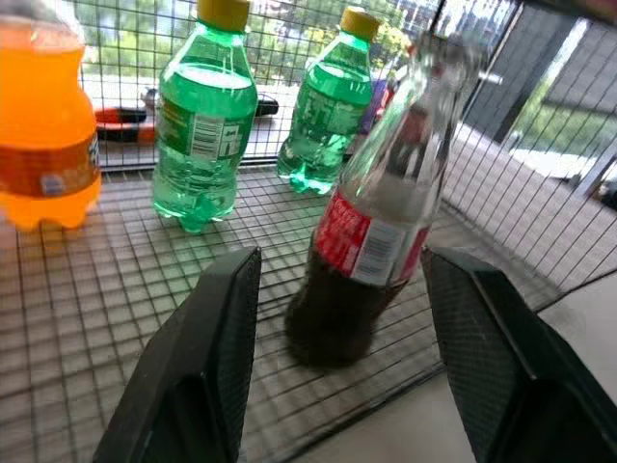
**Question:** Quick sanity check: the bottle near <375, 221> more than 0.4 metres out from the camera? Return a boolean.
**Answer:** false

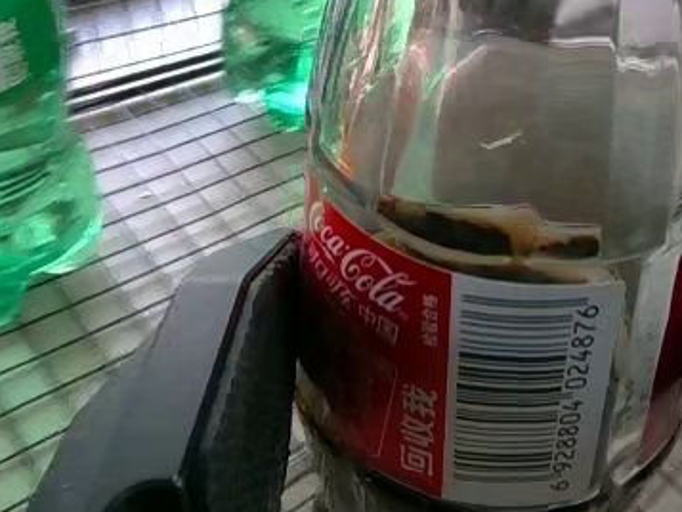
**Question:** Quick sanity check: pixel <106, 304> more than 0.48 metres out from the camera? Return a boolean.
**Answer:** false

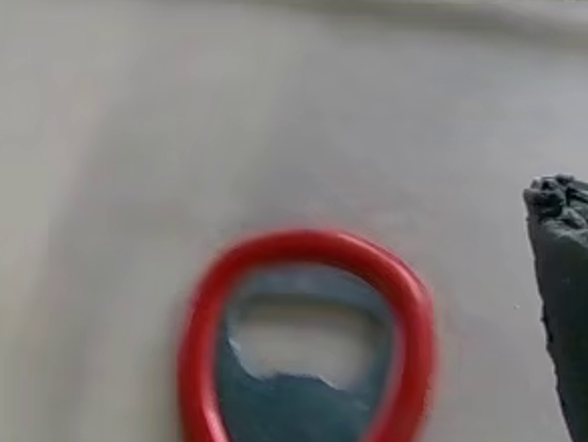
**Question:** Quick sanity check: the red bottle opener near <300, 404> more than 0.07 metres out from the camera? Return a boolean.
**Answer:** true

